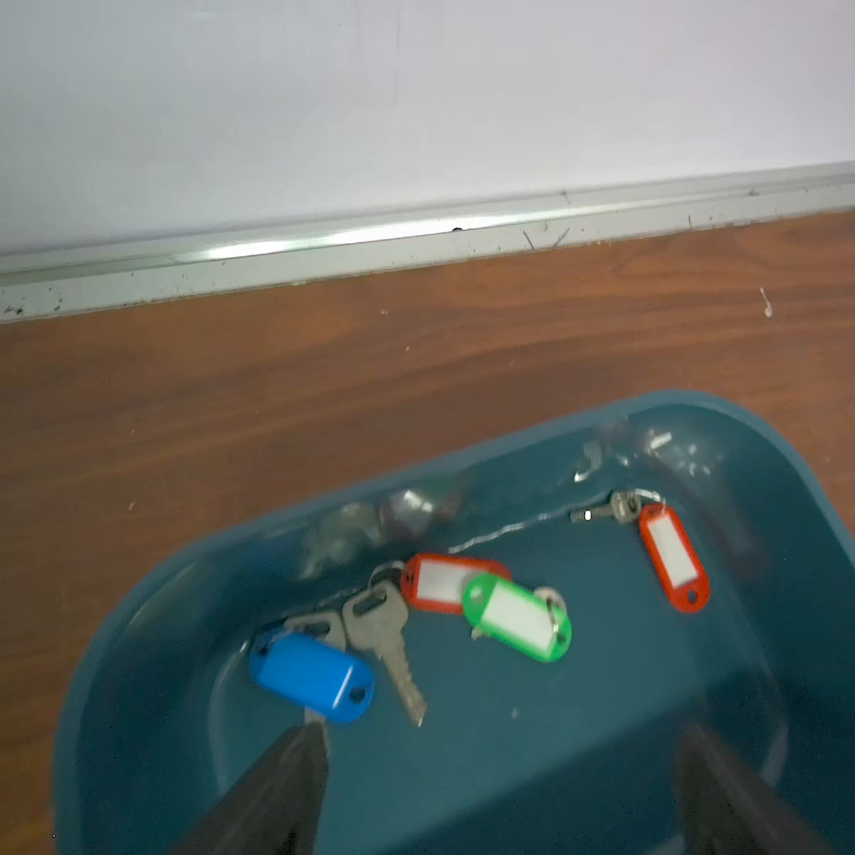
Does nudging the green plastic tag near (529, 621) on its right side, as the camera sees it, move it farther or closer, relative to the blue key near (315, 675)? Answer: closer
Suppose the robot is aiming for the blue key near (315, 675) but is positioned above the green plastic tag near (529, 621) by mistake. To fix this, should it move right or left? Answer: left
